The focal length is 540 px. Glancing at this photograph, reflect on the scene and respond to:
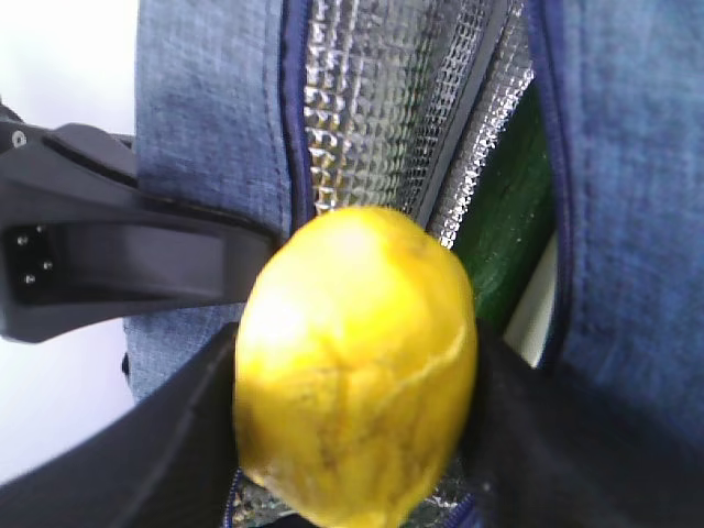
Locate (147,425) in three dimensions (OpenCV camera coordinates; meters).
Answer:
(-0.030, 0.026, 0.078)

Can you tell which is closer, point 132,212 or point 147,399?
point 147,399

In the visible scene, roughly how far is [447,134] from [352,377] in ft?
0.549

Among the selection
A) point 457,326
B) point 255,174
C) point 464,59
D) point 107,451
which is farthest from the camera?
point 464,59

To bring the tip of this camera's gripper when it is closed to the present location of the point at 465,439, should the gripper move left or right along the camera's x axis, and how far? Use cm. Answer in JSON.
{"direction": "right", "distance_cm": 2.3}

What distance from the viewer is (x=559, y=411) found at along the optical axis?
8.2cm

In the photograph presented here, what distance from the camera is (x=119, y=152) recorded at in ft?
0.521

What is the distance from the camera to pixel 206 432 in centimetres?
8.6

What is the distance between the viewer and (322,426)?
0.288 feet

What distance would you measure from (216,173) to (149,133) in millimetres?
18

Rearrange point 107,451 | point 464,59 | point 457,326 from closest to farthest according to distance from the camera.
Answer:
point 107,451
point 457,326
point 464,59

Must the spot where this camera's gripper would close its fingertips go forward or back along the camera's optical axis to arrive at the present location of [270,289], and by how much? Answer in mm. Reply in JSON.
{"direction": "back", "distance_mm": 25}

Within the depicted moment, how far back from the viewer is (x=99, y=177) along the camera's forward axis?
0.139m

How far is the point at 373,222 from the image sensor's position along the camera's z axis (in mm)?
100

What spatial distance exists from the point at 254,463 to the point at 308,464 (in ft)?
0.040

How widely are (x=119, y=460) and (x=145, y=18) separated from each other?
0.085m

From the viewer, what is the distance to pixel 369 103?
13.1 cm

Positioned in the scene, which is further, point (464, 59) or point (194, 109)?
point (464, 59)

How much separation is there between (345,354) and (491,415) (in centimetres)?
2.8

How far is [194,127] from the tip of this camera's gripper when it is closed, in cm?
6.2

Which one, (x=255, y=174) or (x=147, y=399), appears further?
(x=255, y=174)

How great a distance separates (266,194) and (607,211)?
0.076 m

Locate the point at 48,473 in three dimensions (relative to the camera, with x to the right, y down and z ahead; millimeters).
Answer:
(-37, 28, 66)

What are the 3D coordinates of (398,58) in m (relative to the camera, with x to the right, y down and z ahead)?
(0.011, -0.045, 0.132)

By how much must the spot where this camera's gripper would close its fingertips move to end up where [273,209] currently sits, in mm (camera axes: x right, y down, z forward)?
(-19, -34, 12)

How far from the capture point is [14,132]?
15.9cm

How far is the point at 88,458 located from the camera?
2.73 inches
